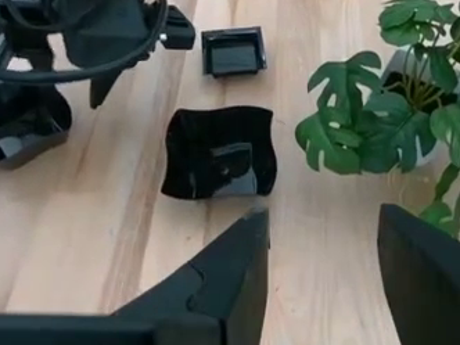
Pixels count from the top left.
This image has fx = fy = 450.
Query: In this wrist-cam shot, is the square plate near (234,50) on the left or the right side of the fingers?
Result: left
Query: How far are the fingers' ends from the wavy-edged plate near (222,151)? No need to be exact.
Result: 272 millimetres
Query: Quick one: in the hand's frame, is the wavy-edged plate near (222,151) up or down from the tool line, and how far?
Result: 80 millimetres down
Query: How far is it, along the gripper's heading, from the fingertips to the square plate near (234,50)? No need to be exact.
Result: 372 millimetres
